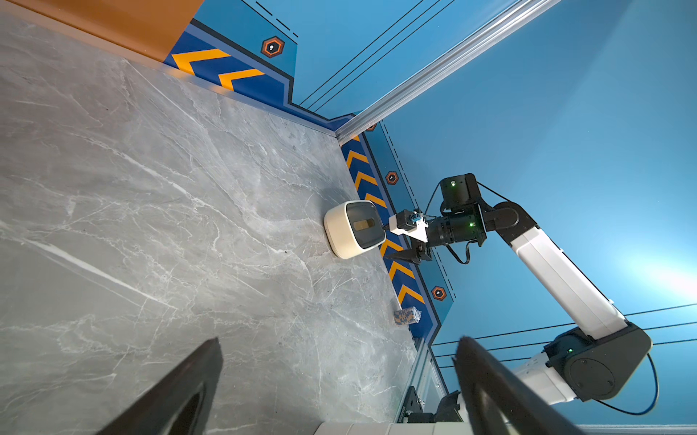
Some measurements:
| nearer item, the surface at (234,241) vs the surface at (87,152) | surface at (87,152) |
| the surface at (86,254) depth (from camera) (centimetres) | 23.3 |
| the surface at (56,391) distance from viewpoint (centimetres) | 19.2 |
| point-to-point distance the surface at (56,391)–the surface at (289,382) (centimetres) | 24.6 |
